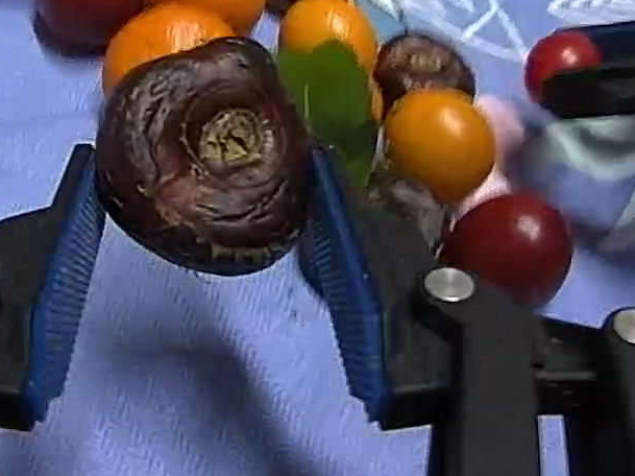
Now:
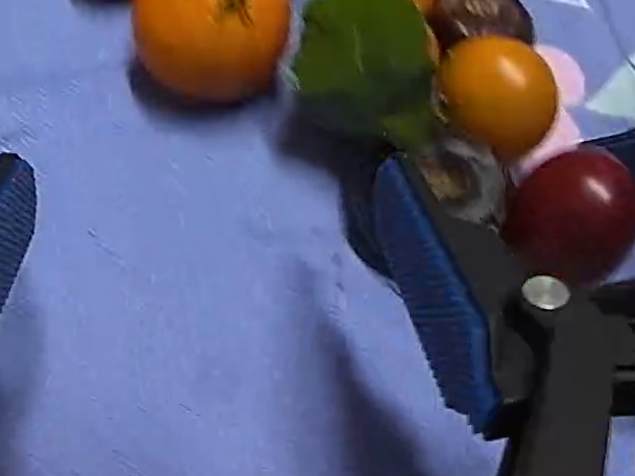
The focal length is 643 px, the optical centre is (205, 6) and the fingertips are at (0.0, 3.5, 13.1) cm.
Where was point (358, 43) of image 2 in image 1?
[307, 98]
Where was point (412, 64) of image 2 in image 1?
[357, 116]
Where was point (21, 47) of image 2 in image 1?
out of view
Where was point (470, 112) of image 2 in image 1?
[411, 157]
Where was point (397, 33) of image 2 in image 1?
[344, 89]
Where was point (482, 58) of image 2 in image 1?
[423, 109]
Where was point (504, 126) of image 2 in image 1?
[442, 170]
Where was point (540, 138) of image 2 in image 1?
[478, 182]
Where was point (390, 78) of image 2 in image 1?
[337, 129]
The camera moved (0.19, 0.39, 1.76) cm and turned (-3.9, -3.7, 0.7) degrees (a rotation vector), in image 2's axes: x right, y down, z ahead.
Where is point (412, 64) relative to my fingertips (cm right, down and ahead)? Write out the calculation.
Same point in image 1: (357, 116)
Lens distortion: too large to triangulate
Depth ≈ 14.8 cm
Right of the camera ≈ 5.0 cm
Down from the camera ≈ 1.4 cm
Offset = (right, down, depth) - fingertips = (5.0, 1.4, 14.8) - (0.0, 3.5, 13.1) = (5.0, -2.1, 1.7) cm
Between the fingers? no
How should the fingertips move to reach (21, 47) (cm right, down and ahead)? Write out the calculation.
Same point in image 1: out of view, so can't triangulate
Depth ≈ 19.8 cm
Right of the camera = (x - centre x) · depth / focal length = (21 - 205) · 19.8 / 643 = -5.7 cm
Down from the camera = (y - centre y) · depth / focal length = (47 - 6) · 19.8 / 643 = 1.3 cm
Offset = (right, down, depth) - fingertips = (-5.7, 1.3, 19.8) - (0.0, 3.5, 13.1) = (-5.7, -2.2, 6.7) cm
Between the fingers? no
